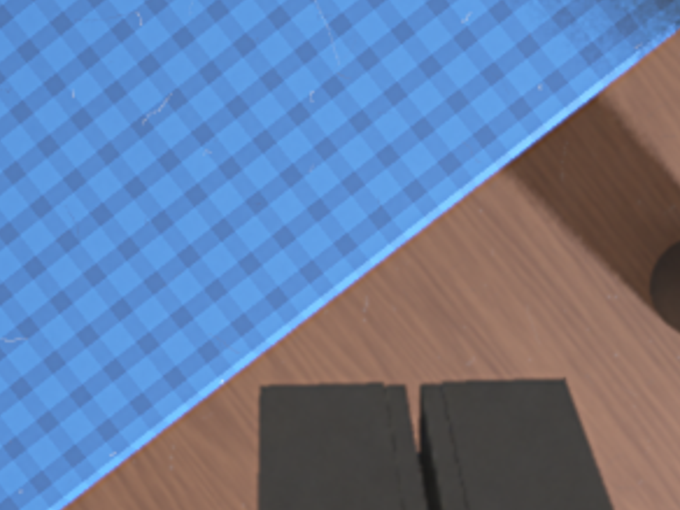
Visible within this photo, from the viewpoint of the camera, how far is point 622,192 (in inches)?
44.46

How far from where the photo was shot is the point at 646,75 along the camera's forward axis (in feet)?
3.674

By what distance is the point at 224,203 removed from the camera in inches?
12.15

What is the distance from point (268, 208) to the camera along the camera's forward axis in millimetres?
308

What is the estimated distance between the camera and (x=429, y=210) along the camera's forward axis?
1.008 ft

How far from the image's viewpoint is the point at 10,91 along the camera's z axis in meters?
0.308

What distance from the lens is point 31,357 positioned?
0.314m

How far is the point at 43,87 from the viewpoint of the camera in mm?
308

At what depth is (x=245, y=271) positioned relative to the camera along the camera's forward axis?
310 mm
